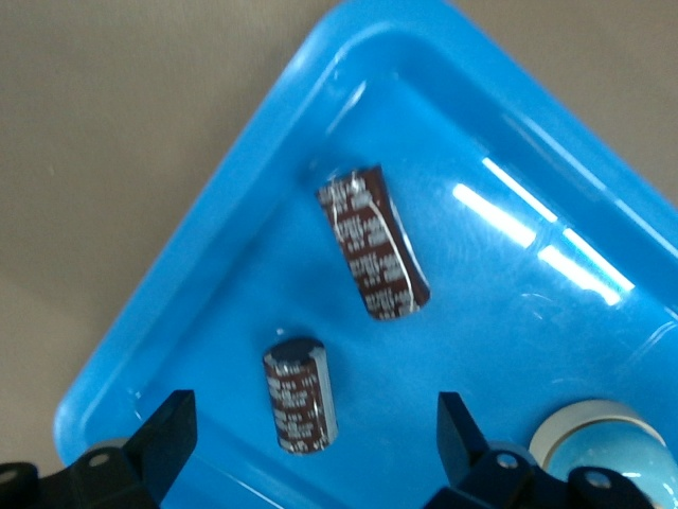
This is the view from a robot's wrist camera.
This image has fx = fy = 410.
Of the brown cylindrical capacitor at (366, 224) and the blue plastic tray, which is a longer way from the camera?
the blue plastic tray
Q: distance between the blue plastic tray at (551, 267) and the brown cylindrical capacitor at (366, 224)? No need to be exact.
10 cm
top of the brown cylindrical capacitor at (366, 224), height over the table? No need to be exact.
3 cm
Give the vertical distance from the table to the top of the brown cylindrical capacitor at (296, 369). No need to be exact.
3 cm
